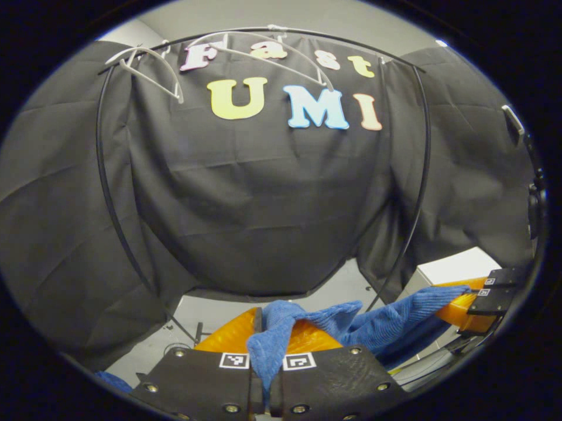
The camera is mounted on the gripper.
| point (x=300, y=238) vs point (x=183, y=186) farther | Point (x=300, y=238). |
| depth to point (x=359, y=189) | 0.960 meters. |
| point (x=303, y=110)/point (x=280, y=249) farther from lens | Point (x=280, y=249). |
| point (x=162, y=266) depth | 0.954 meters. |
| point (x=126, y=176) depth (from camera) | 0.739 meters. |
